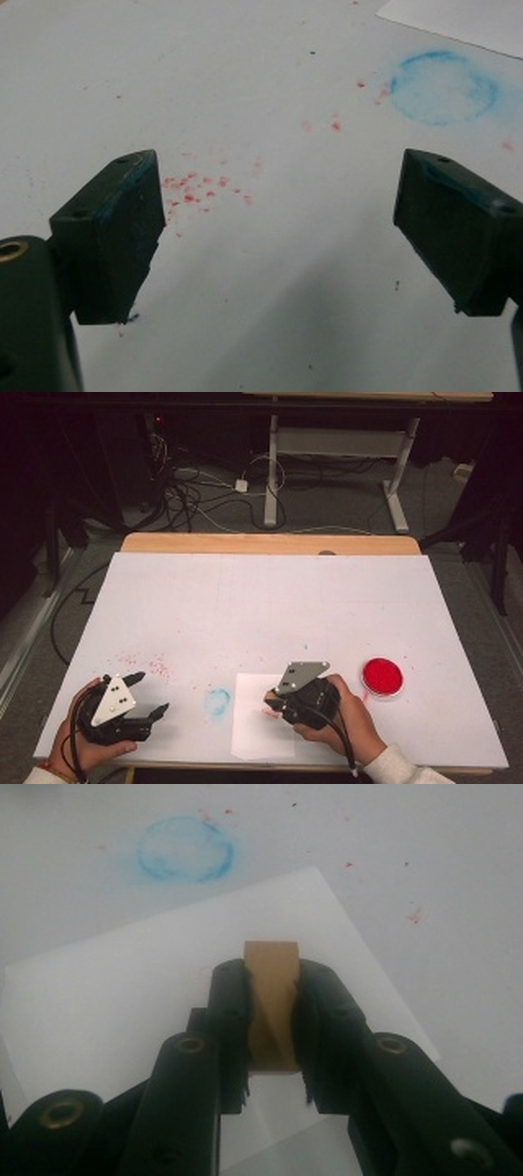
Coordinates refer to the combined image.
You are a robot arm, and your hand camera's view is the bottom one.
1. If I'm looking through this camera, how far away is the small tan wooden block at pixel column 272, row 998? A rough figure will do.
4 inches
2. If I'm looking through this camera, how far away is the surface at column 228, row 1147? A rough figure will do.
5 inches
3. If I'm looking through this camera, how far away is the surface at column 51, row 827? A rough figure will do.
7 inches
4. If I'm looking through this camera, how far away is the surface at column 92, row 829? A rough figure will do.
7 inches
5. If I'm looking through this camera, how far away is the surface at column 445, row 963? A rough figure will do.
7 inches
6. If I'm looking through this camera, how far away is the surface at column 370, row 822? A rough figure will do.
8 inches
